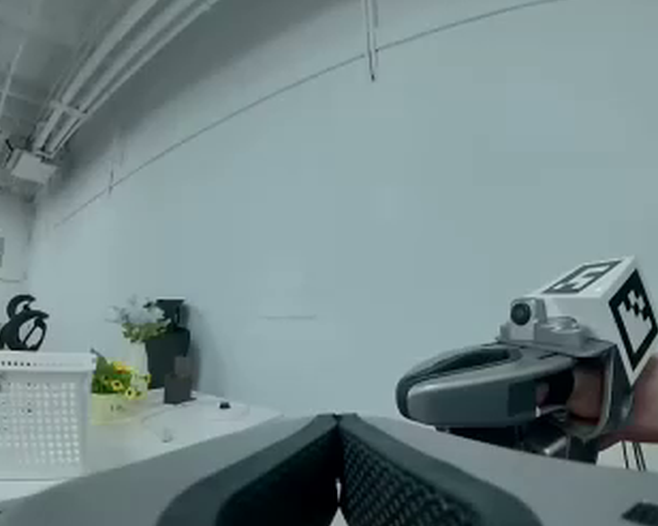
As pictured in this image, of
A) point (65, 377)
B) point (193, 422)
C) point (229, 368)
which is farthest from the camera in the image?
point (229, 368)

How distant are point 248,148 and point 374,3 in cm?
93.5

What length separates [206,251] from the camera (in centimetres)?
166.5

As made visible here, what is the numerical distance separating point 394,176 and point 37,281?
5702 millimetres

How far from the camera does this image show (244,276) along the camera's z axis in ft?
4.887

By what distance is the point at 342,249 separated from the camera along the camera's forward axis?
122.2 cm

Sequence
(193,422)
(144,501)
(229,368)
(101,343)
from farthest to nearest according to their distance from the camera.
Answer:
1. (101,343)
2. (229,368)
3. (193,422)
4. (144,501)

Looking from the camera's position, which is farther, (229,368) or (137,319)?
(229,368)

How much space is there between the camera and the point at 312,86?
138.4 cm

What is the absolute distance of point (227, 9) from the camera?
1.897 metres

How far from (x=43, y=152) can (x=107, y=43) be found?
7.681ft

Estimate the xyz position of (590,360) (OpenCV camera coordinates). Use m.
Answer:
(0.162, 0.061, 0.164)

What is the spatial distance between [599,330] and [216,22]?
270.4 cm

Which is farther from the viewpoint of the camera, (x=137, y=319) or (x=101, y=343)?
(x=101, y=343)

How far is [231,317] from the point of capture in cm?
151.1

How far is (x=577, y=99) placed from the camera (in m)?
0.816

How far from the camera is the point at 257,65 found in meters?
1.620

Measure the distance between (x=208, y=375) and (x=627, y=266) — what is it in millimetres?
1727

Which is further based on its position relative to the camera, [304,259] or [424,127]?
[304,259]

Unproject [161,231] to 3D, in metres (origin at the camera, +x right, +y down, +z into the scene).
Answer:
(-1.078, -0.197, 1.943)

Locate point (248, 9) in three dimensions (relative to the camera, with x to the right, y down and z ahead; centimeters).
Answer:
(-52.8, -165.4, 175.7)

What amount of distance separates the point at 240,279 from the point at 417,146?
97.6 centimetres

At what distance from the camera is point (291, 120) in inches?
56.33
